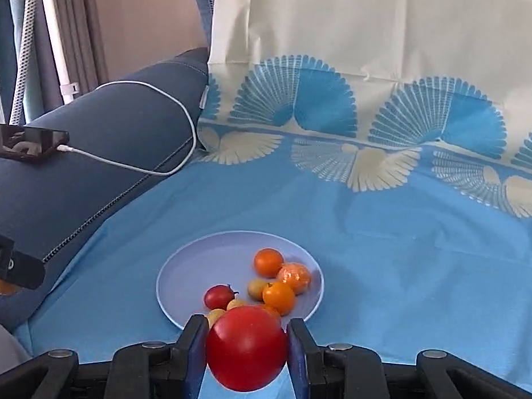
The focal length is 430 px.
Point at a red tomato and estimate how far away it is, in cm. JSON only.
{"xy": [247, 345], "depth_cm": 12.0}
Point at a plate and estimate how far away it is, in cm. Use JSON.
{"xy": [219, 257], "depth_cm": 56.4}
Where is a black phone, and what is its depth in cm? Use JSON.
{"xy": [10, 142], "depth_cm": 53.2}
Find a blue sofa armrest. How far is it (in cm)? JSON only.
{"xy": [48, 206], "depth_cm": 52.3}
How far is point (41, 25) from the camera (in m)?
0.910
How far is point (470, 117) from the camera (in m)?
0.705
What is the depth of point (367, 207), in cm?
66.2
